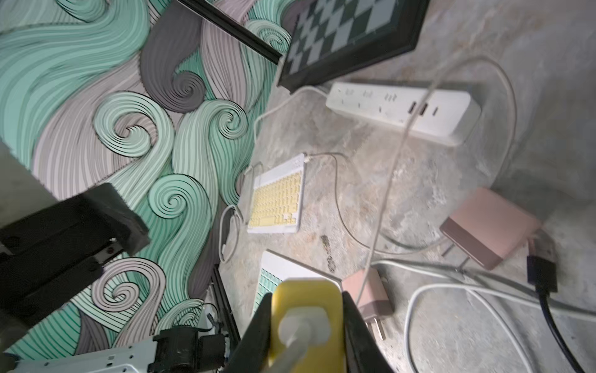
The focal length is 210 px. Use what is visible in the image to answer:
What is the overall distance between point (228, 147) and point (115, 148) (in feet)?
0.992

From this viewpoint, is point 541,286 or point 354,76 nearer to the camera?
point 541,286

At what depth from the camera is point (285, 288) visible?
76 millimetres

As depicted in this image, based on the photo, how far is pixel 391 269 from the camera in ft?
0.734

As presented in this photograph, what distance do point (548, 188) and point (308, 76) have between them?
0.391 metres

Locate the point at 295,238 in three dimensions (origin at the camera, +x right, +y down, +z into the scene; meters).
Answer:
(-0.013, 0.092, 0.385)

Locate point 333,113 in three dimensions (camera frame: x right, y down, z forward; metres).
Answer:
(0.054, -0.120, 0.381)

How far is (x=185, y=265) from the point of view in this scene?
2.395 ft

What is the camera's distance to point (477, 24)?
209 millimetres

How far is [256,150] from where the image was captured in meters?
0.692

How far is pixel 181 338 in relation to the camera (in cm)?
43.7

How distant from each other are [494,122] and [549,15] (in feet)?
0.273

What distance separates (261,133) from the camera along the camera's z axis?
2.277ft

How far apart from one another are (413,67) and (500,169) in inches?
6.22

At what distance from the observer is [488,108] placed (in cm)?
18.6

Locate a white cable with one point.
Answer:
(390,180)

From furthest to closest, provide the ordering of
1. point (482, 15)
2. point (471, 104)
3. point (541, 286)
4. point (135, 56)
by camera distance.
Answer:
point (135, 56), point (482, 15), point (471, 104), point (541, 286)
